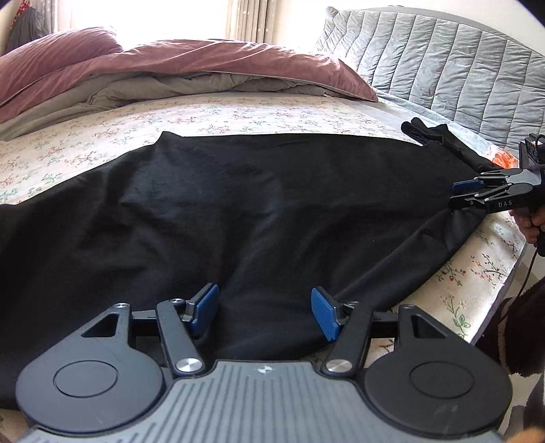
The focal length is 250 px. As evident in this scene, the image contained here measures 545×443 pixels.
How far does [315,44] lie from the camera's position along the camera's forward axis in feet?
4.969

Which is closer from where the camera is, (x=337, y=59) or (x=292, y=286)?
(x=292, y=286)

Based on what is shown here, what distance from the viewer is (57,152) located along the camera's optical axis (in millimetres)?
326

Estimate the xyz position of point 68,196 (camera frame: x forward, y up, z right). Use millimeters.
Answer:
(168, 31, -168)

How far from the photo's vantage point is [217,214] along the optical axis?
8.20 inches

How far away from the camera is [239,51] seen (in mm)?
693

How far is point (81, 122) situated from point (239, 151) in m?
0.462

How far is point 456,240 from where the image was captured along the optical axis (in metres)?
0.217

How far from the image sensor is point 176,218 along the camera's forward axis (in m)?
0.196

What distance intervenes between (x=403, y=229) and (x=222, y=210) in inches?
6.81

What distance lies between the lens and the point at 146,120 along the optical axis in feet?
1.448

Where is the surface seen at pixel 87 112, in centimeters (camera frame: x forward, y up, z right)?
(52.4, 33.8, -49.8)

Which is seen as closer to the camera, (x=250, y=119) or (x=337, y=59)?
(x=250, y=119)

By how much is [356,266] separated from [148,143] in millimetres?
333

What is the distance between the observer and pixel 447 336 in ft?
0.210

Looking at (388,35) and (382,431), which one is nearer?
(382,431)

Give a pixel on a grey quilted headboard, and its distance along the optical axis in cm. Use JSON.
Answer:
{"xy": [443, 61], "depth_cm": 77.8}

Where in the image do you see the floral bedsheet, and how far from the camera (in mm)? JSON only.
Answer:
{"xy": [204, 116], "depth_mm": 469}

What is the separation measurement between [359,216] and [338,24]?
6.156 ft
